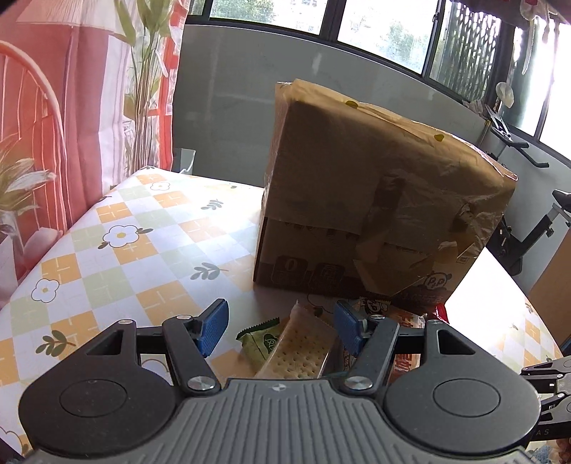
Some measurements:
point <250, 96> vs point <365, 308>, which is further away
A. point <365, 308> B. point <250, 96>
B.
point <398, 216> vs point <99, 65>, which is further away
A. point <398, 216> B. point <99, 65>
B.
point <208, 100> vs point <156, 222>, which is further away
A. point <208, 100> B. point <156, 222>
A.
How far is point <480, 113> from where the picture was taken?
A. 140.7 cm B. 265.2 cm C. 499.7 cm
A.
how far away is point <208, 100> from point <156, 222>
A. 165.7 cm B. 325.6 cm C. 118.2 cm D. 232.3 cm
C.
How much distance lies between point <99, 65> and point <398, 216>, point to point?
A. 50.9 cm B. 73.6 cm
A.
